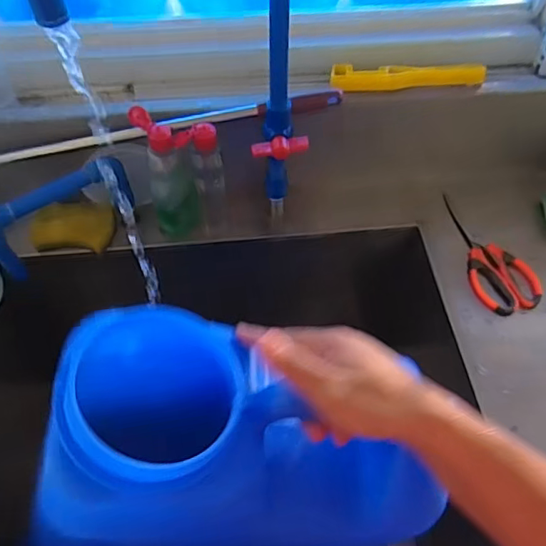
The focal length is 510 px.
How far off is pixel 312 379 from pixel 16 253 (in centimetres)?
49.4

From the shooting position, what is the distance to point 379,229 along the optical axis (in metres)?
0.755

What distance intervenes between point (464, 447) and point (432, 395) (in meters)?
0.037

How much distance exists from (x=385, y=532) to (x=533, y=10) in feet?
2.324

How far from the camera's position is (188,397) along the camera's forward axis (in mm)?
391

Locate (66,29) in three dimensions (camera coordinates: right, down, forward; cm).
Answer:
(-12.5, -14.7, 31.9)

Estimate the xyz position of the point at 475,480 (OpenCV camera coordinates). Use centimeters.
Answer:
(13.3, 13.7, 33.3)

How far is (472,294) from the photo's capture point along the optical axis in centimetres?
66.8

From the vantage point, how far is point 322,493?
0.411 metres

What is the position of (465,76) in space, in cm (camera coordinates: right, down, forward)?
(24.9, -25.1, 66.7)

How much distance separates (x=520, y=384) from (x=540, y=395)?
0.027 m

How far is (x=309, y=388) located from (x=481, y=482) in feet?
0.421

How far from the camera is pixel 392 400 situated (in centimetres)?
33.0

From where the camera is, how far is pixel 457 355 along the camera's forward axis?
0.624 m

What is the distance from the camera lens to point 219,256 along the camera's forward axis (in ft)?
2.919

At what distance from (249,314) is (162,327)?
533mm

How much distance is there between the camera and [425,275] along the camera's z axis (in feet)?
2.299

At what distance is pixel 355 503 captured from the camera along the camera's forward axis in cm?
40.4
